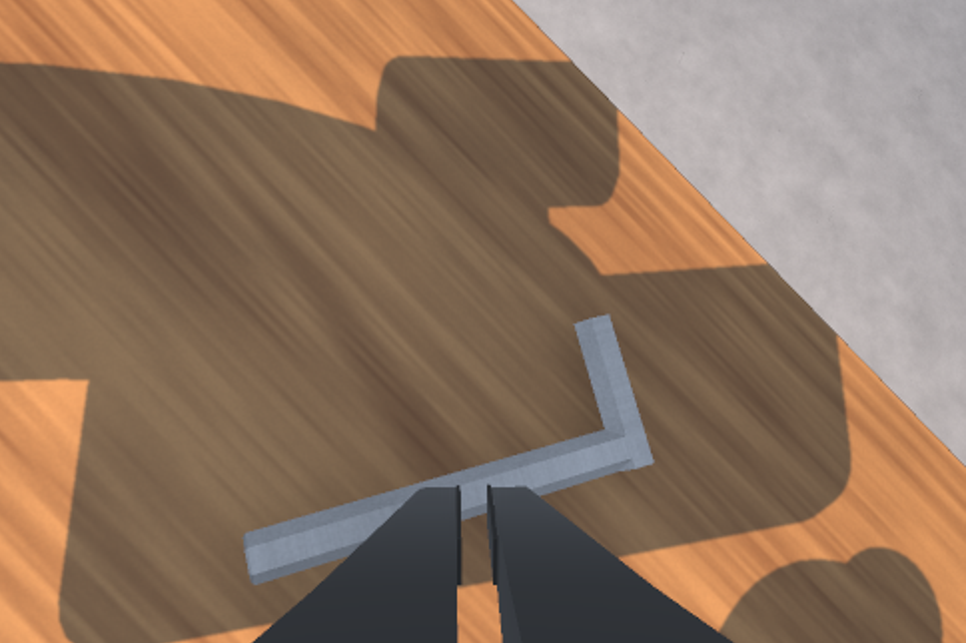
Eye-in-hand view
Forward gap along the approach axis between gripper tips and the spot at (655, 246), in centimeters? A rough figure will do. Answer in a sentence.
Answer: Measured along the approach axis, the fingertips are short of the spot at (655, 246) by 5cm.
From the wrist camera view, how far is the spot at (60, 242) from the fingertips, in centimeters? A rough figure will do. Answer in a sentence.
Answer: The Euclidean distance from the gripper fingertips to the spot at (60, 242) is 10cm.
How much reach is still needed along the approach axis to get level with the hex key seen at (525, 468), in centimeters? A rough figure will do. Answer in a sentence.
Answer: Ignoring sideways offset, the hex key seen at (525, 468) is ahead of the fingertips along the tool axis by 1cm.
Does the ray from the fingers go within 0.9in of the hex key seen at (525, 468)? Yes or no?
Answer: yes
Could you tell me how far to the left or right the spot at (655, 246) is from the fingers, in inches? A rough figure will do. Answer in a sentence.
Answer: The side-to-side move that centers the gripper on the spot at (655, 246) is 2in right.
